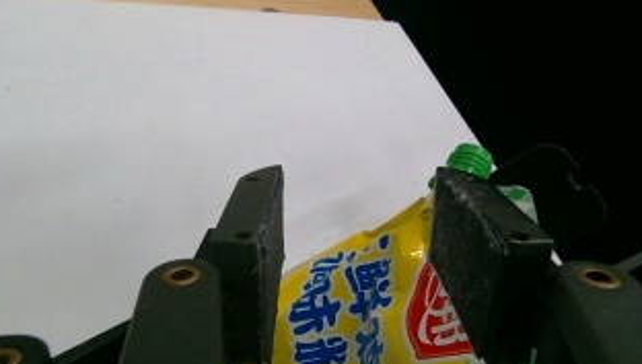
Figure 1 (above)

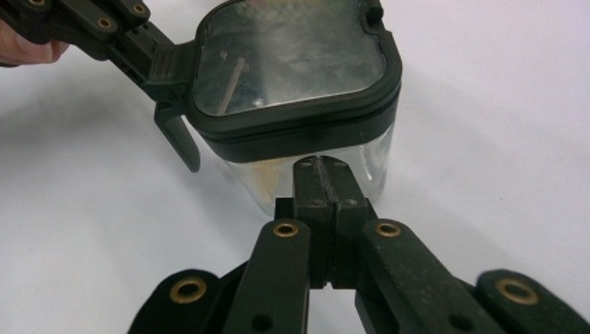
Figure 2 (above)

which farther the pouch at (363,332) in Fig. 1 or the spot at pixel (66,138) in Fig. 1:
the spot at pixel (66,138) in Fig. 1
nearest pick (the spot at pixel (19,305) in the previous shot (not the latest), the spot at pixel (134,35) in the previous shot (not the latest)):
the spot at pixel (19,305) in the previous shot (not the latest)
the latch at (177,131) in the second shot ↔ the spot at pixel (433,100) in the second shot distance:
15 cm
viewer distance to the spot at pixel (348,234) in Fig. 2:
8 cm
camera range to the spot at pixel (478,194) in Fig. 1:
9 cm
